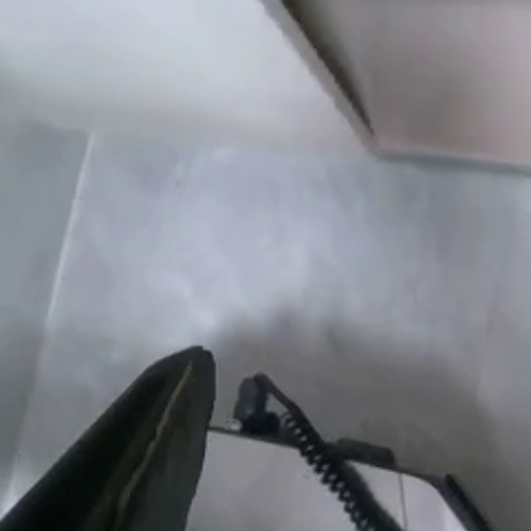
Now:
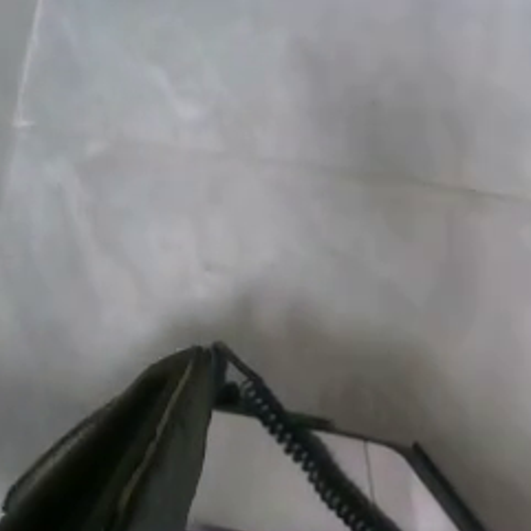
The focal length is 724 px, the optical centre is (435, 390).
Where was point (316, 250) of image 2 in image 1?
hidden
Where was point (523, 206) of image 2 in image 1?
[526, 427]
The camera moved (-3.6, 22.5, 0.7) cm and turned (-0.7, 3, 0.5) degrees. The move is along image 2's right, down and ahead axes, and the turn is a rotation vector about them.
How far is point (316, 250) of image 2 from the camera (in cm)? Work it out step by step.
In image 1: hidden, so can't triangulate
Estimated depth ~ 80.1 cm
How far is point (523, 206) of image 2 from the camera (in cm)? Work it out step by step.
In image 1: (526, 427)
Lens distortion: small
Without the rotation = (526, 427) rotated by (0.7, -3, -0.5) degrees = (488, 417)
Disparity in y = 417 - 206 = 211 px
Pixels from centre = 417 - 390 = 27 px
Depth = (focal length * move down - pixels from centre * move ahead) / disparity = (724 * 22.5 - 27 * 0.7) / 211 = (16290 - 18.9) / 211 = 16271.1 / 211 = 77.1 cm
